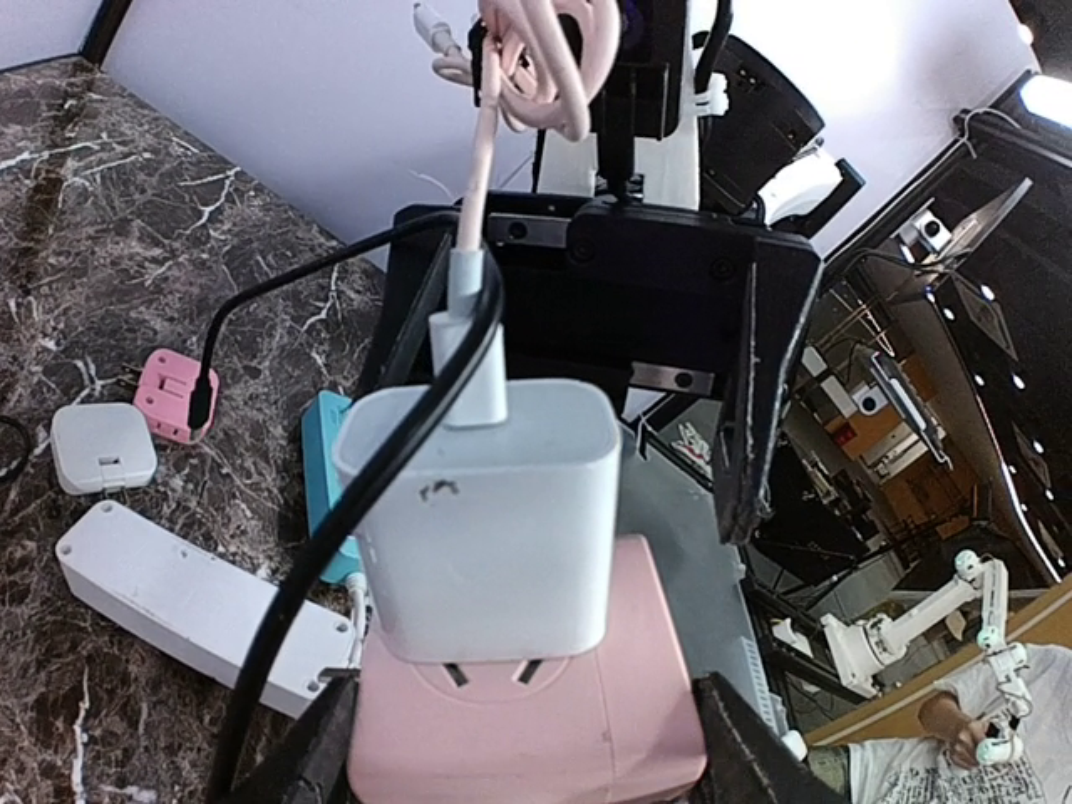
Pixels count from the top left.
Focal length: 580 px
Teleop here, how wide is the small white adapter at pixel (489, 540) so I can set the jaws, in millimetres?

roughly 36 millimetres

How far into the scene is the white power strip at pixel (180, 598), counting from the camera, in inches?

Looks like 9.3 inches.

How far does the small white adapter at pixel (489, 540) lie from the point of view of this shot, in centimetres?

That's 7.9 centimetres.

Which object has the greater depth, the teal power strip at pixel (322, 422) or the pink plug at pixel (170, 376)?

The teal power strip is further.

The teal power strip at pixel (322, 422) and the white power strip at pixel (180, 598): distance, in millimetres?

192 millimetres or so.

